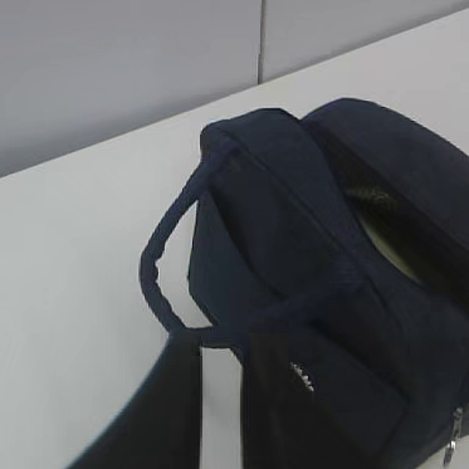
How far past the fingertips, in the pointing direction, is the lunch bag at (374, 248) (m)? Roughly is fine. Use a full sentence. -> Counting only the direction the gripper points, the lunch bag at (374, 248) is ahead of the jaw tips by 0.18 metres.
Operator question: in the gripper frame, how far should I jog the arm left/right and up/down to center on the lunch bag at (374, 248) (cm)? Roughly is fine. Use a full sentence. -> To center the lunch bag at (374, 248) on the tool axis, the gripper moves 8 centimetres to the right and 5 centimetres down.
